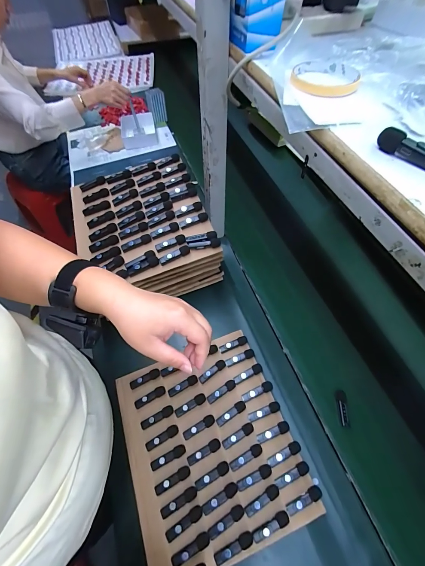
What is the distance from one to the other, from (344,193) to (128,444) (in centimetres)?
56.0

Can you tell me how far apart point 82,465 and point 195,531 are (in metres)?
0.247

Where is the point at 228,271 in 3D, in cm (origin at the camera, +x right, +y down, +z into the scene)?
(4.4, -3.1, 69.1)

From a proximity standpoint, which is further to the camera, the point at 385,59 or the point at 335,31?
the point at 335,31

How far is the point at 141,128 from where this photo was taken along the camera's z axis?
1.031 meters

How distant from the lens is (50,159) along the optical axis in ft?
3.968

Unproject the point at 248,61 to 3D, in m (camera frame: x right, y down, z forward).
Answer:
(0.051, -0.313, 0.365)

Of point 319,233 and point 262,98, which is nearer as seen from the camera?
point 262,98

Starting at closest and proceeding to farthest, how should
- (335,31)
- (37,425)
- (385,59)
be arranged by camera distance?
(37,425), (385,59), (335,31)

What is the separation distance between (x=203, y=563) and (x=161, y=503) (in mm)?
104

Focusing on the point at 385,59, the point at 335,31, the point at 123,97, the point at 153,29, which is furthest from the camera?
the point at 153,29

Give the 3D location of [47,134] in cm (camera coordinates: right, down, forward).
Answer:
(-56.7, -51.3, 92.4)

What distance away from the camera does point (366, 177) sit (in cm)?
23.6

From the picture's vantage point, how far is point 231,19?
14.68 inches

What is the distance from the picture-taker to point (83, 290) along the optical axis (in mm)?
316

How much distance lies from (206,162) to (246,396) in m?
0.492

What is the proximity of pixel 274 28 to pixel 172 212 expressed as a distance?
14.17 inches

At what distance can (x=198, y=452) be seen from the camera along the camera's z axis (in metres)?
0.508

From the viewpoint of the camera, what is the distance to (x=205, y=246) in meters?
0.556

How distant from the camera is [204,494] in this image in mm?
477

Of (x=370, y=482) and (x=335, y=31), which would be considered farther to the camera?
(x=370, y=482)

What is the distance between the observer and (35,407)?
24.3cm

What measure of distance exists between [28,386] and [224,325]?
1.503ft
